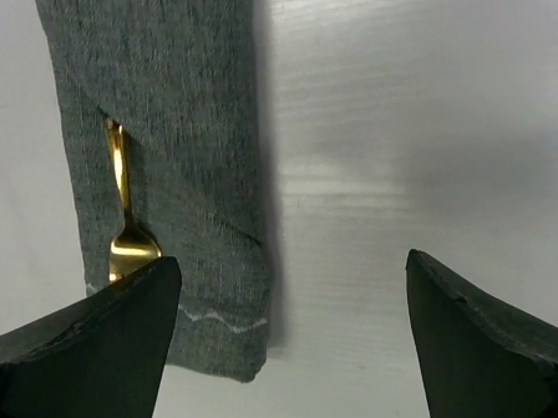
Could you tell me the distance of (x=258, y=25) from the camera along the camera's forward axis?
0.181 m

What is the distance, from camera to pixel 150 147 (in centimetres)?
18.7

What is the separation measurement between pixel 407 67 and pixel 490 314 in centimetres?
10.0

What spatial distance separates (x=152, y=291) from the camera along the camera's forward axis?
5.03 inches

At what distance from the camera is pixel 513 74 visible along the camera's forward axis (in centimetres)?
15.4

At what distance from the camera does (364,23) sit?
6.55 inches

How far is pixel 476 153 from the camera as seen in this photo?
0.168m

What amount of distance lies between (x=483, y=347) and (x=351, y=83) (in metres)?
0.115

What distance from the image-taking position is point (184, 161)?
187 millimetres

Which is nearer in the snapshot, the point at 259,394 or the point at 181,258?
the point at 181,258

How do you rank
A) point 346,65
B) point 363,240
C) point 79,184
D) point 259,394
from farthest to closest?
point 259,394 → point 79,184 → point 363,240 → point 346,65

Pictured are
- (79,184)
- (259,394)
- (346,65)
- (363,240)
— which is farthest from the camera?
(259,394)

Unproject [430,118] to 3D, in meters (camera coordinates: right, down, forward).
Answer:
(0.053, -0.032, 0.170)

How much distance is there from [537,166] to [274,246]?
109mm

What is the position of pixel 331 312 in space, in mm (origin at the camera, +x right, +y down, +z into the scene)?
(24, 46, 218)

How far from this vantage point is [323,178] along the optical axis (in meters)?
0.195

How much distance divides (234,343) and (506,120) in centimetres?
14.1

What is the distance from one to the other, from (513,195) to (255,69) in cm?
10.5

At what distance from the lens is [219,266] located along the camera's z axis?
0.215 m

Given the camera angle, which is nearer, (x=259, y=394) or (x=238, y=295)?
(x=238, y=295)

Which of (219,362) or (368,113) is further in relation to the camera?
(219,362)

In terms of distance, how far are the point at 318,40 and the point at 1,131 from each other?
17.4 cm

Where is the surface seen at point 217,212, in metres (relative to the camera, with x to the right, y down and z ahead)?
(-0.024, 0.001, 0.196)
